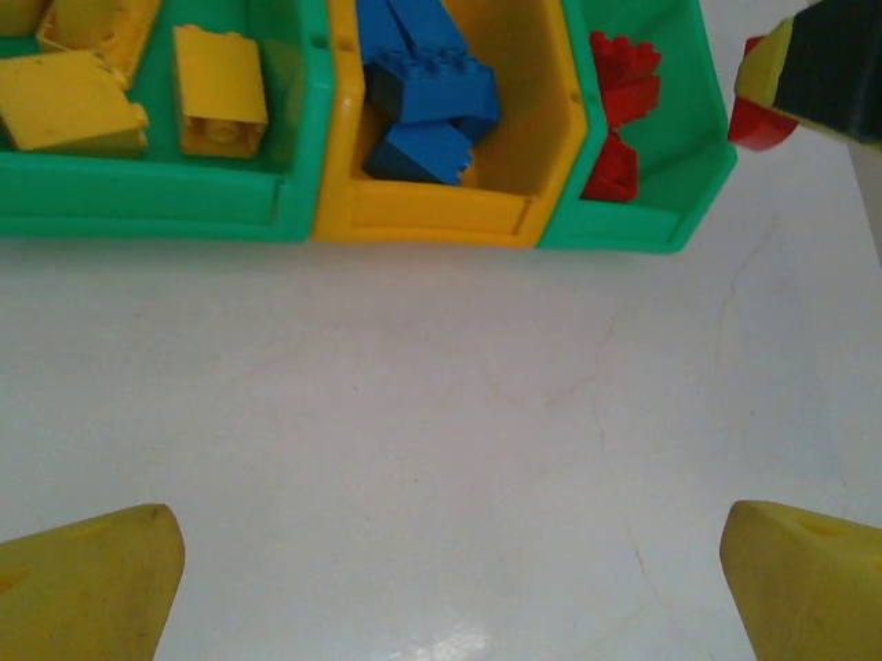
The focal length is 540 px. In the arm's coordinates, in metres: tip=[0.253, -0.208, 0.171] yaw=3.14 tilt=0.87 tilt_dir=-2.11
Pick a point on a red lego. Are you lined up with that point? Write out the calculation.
Red lego: pixel (613, 175)
Where the gripper would land if it went straight down: (256, 502)
Gap right in the image ≈ 0.172 m
Gap up in the image ≈ 0.173 m
Image right, in the arm's axes = (cos(yaw), sin(yaw)) = (cos(3.14), sin(3.14)) = (-1.000, 0.002)
Image up, in the arm's axes = (-sin(yaw), cos(yaw)) = (-0.002, -1.000)
Move = gap right * image right + gap up * image up = 0.172 * (-1.000, 0.002) + 0.173 * (-0.002, -1.000) = (-0.172, -0.173) m
New position = tip + move = (0.253, -0.208) + (-0.172, -0.173) = (0.081, -0.381) m
Distance to move = sqrt((-0.172)^2 + (-0.173)^2) = 0.244 m
Lined up (within 0.02 m)? 0.244 >= 0.02, so no
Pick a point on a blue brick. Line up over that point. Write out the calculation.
Blue brick: pixel (415, 152)
Where the gripper would land if it went straight down: (256, 502)
Gap right in the image ≈ 0.051 m
Gap up in the image ≈ 0.156 m
Image right, in the arm's axes = (cos(yaw), sin(yaw)) = (cos(3.14), sin(3.14)) = (-1.000, 0.002)
Image up, in the arm's axes = (-sin(yaw), cos(yaw)) = (-0.002, -1.000)
Move = gap right * image right + gap up * image up = 0.051 * (-1.000, 0.002) + 0.156 * (-0.002, -1.000) = (-0.051, -0.156) m
New position = tip + move = (0.253, -0.208) + (-0.051, -0.156) = (0.202, -0.364) m
Distance to move = sqrt((-0.051)^2 + (-0.156)^2) = 0.164 m
Lined up to begin with (within 0.02 m)? 0.164 >= 0.02, so no
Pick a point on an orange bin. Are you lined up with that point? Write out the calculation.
Orange bin: pixel (503, 203)
Where the gripper would land if it went straight down: (256, 502)
Gap right in the image ≈ 0.094 m
Gap up in the image ≈ 0.136 m
Image right, in the arm's axes = (cos(yaw), sin(yaw)) = (cos(3.14), sin(3.14)) = (-1.000, 0.002)
Image up, in the arm's axes = (-sin(yaw), cos(yaw)) = (-0.002, -1.000)
Move = gap right * image right + gap up * image up = 0.094 * (-1.000, 0.002) + 0.136 * (-0.002, -1.000) = (-0.094, -0.136) m
New position = tip + move = (0.253, -0.208) + (-0.094, -0.136) = (0.159, -0.344) m
Distance to move = sqrt((-0.094)^2 + (-0.136)^2) = 0.165 m
Lined up (within 0.02 m)? 0.165 >= 0.02, so no
